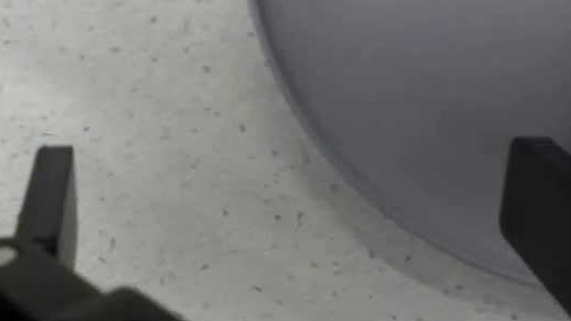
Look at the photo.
How far into the scene is point (107, 181), counting from the camera? In millimeters, please. Format: JSON
Answer: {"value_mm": 285}
How far into the scene is point (164, 224), counting from the camera? In millimeters, please. Format: JSON
Answer: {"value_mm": 293}
How far into the scene is point (486, 202), counting from the camera? In millimeters, please. Format: JSON
Answer: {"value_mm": 284}
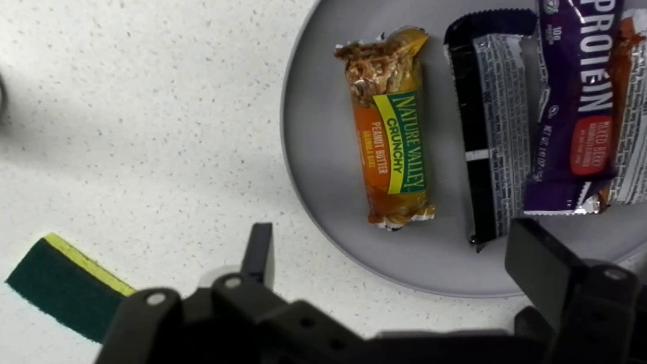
How far into the scene is point (177, 161), counting from the camera? In millimeters, please. Format: JSON
Answer: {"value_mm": 314}
How far into the scene is point (394, 52), counting from the camera? In millimeters, please. Format: JSON
Answer: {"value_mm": 246}
How far into the scene is point (153, 16), counting from the camera? In millimeters, please. Format: JSON
Answer: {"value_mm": 268}
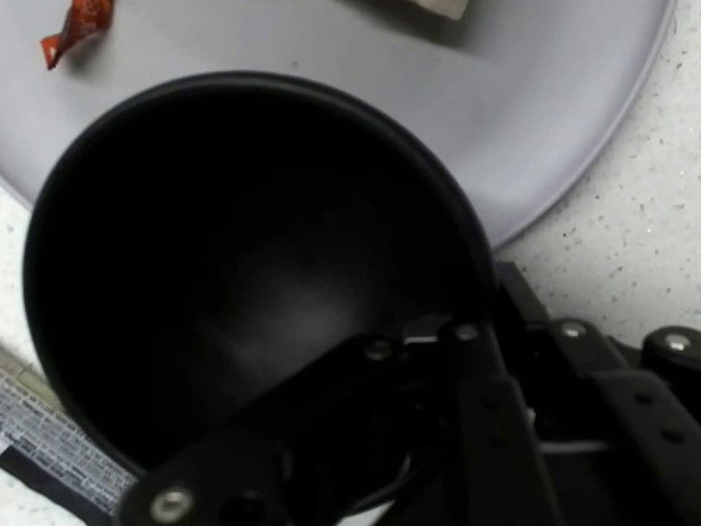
How far into the scene is point (513, 134), counting from the camera? In millimeters, please. Format: JSON
Answer: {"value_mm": 235}
How far into the scene is point (665, 418), counting from the camera? In millimeters, please. Format: JSON
Answer: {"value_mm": 94}
How far into the scene is point (696, 458), counting from the camera? In millimeters, please. Format: JSON
Answer: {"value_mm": 86}
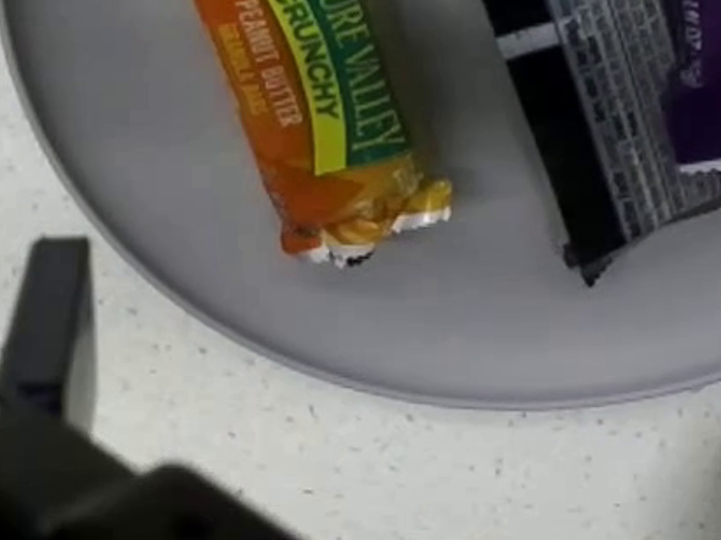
How far into the scene is point (331, 6), counting from the camera? In millimeters, please. Format: JSON
Answer: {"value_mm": 281}
How far into the scene is point (336, 483), counting from the camera? In millimeters, please. Format: JSON
Answer: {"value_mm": 408}
How far into the scene is point (356, 14), counting from the camera? In millimeters, please. Format: JSON
Answer: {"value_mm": 282}
